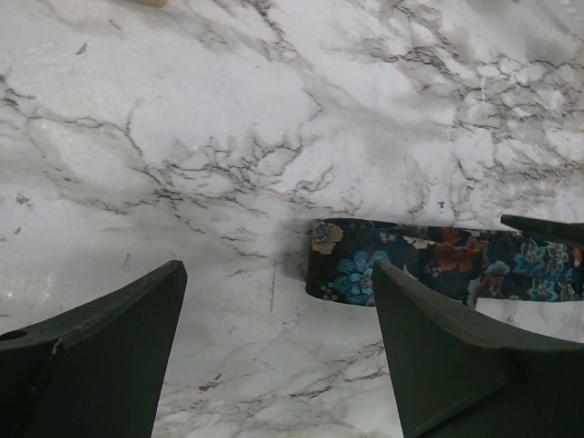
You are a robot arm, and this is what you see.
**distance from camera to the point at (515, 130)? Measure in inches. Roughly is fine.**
11

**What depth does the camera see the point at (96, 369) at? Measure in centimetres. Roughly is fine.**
8

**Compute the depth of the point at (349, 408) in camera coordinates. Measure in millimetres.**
253

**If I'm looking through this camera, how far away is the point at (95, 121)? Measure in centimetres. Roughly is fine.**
17

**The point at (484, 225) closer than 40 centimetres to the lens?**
Yes.

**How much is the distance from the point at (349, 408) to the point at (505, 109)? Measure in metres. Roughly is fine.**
0.26

